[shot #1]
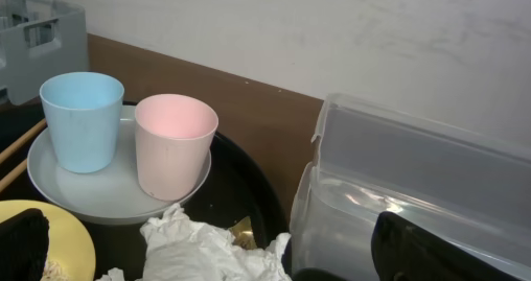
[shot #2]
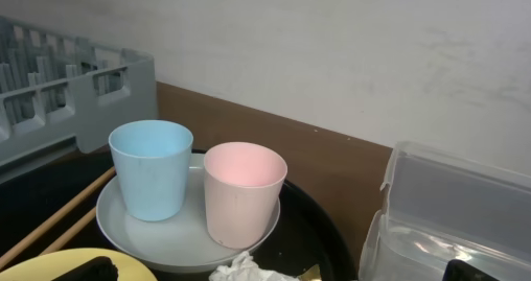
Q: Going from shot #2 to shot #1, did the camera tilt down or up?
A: Down.
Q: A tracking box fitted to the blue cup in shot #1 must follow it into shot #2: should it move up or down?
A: Down.
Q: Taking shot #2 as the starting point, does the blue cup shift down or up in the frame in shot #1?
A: Up.
